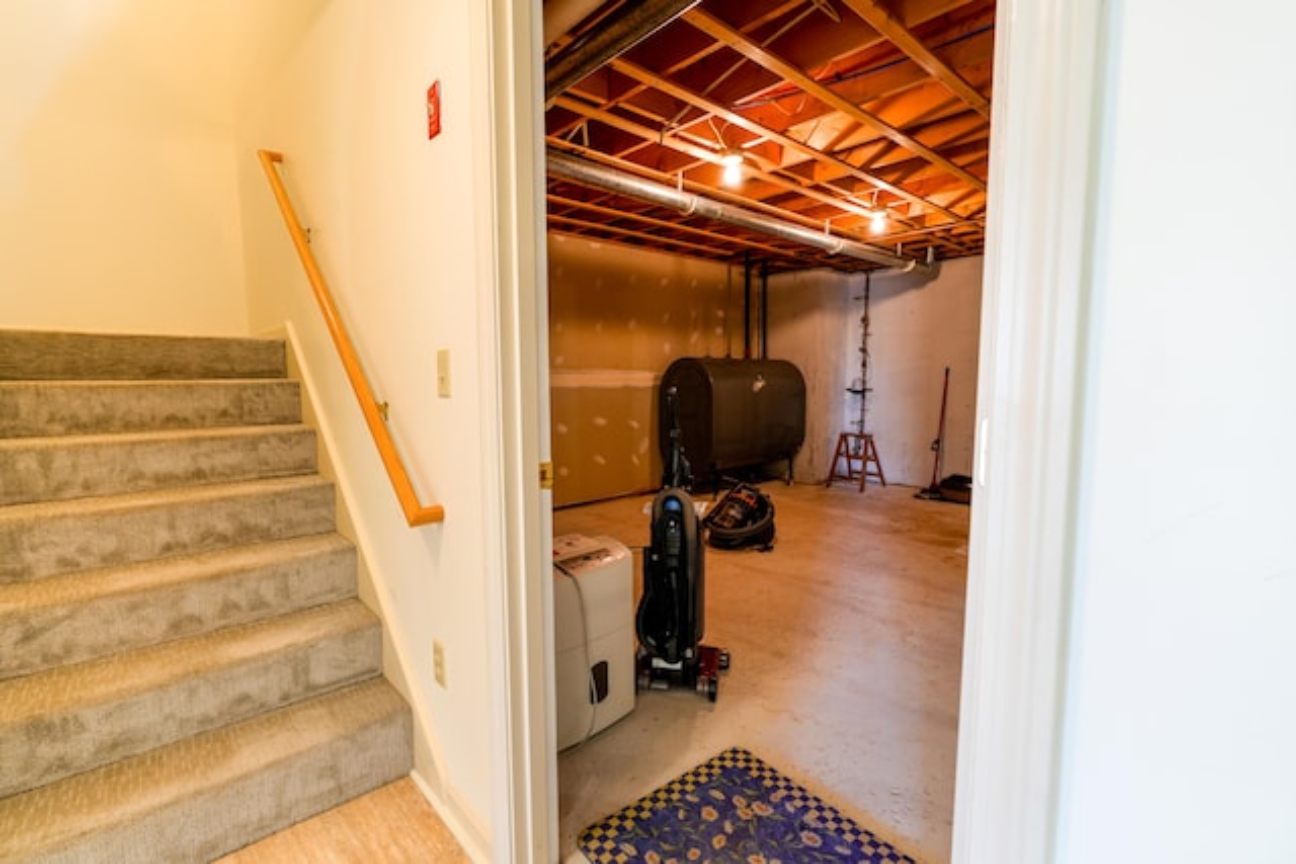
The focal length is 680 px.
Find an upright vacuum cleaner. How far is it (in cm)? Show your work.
Location: (675, 585)
Edge pixels: (671, 391), (679, 682)
Span in the image = √((679 - 671)² + (682 - 391)²) = 291 px
Actual span ≈ 120.9 cm
Distance = focal length · actual span / span in the image = 680 · 120.9 / 291 = 282.5 cm
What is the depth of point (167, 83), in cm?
362.9
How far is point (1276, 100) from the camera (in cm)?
100.3
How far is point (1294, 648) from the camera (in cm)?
100.9
